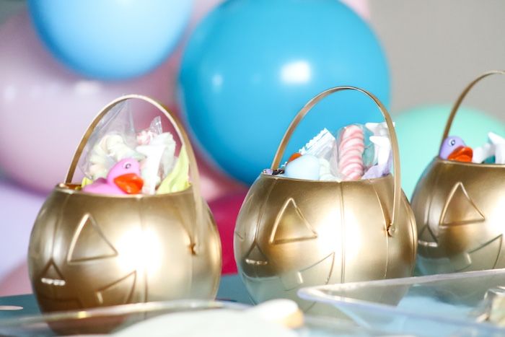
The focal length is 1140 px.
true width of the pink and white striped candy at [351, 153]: 2.0 cm
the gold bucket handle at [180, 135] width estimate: 9.8 cm
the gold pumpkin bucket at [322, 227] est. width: 14.3 cm
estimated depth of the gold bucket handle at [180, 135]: 89.4 cm
